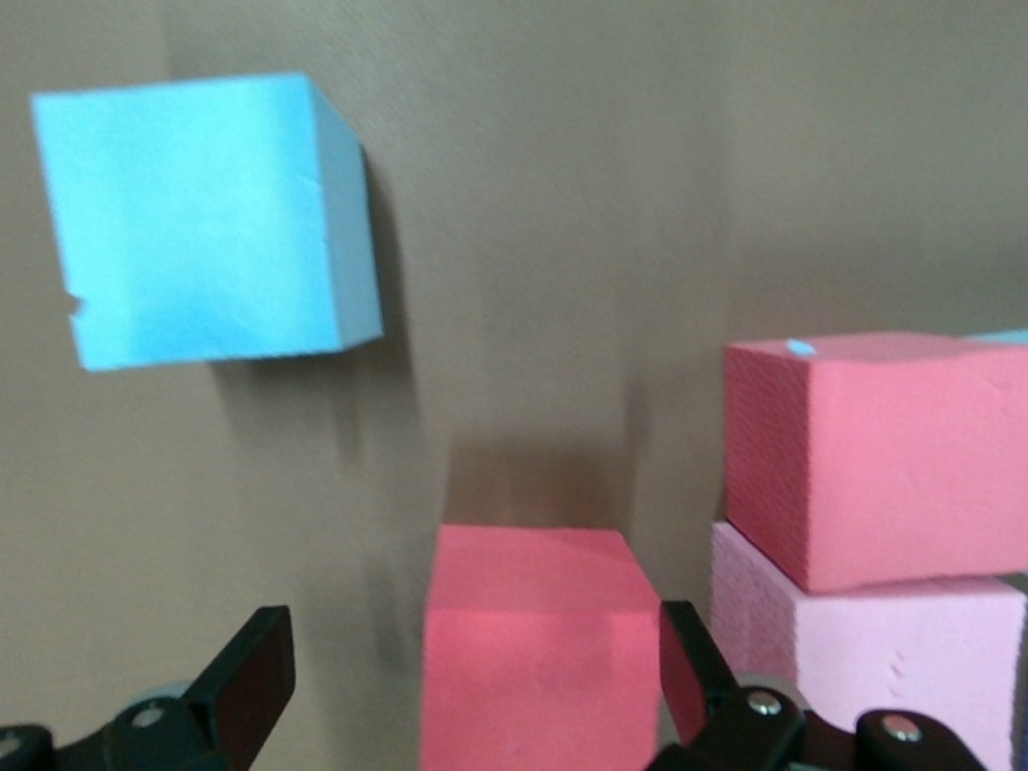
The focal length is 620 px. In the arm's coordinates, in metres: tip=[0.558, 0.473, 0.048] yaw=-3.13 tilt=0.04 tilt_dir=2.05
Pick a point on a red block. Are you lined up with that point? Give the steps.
Red block: pixel (876, 458)
Where the gripper would land: (476, 614)
Error right in the picture: about 0.100 m
Error up in the picture: about 0.043 m
Picture right, in the arm's axes = (cos(yaw), sin(yaw)) = (cos(-3.13), sin(-3.13)) = (-1.000, -0.012)
Picture up, in the arm's axes = (-sin(yaw), cos(yaw)) = (0.012, -1.000)
Move = error right * picture right + error up * picture up = 0.100 * (-1.000, -0.012) + 0.043 * (0.012, -1.000) = (-0.099, -0.044) m
New position = tip + move = (0.558, 0.473) + (-0.099, -0.044) = (0.459, 0.429) m
Length of the move = sqrt((-0.099)^2 + (-0.044)^2) = 0.108 m
Lined up (within 0.02 m)? 0.108 >= 0.02, so no
